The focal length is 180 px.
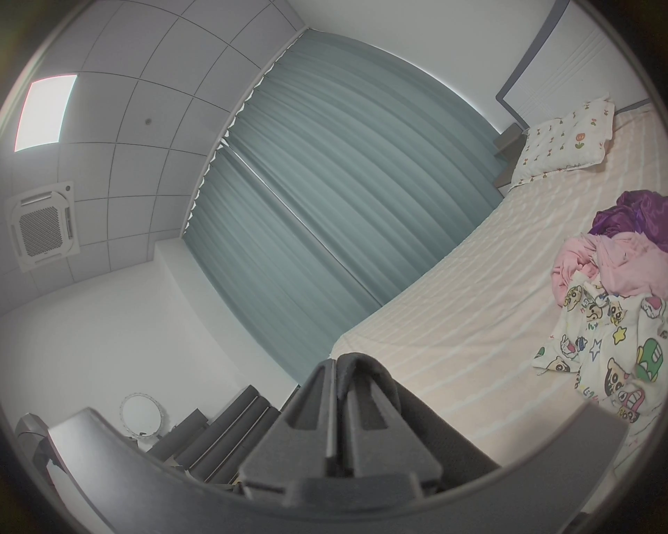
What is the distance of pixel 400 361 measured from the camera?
53.1cm

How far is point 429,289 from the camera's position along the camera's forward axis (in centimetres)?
81.6

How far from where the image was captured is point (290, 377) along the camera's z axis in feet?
7.182

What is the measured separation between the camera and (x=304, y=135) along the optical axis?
1382 mm

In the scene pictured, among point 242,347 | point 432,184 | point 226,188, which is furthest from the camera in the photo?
point 242,347

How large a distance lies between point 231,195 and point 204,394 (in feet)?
7.725

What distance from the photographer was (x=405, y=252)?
1.354m

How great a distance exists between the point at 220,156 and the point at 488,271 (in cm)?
265.5

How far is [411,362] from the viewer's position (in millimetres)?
484

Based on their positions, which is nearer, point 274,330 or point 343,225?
point 343,225

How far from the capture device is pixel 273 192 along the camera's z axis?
161.2 cm

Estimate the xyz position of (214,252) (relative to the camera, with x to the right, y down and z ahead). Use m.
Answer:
(-1.580, -0.193, 2.130)

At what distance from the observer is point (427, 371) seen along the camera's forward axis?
0.403 meters

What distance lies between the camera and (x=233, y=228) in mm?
1903

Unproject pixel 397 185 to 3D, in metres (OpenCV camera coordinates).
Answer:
(0.490, -0.620, 1.255)

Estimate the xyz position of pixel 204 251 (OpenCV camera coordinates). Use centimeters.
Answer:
(-181.3, -22.5, 220.9)

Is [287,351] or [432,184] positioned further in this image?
[287,351]

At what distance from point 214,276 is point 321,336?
169.2cm

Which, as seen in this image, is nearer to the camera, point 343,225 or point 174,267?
point 343,225

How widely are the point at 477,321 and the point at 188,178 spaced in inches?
114.99

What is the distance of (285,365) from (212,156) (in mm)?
2857

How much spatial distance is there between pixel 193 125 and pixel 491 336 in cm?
267.6

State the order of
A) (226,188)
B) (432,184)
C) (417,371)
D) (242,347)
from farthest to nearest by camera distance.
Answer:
(242,347) > (226,188) > (432,184) > (417,371)
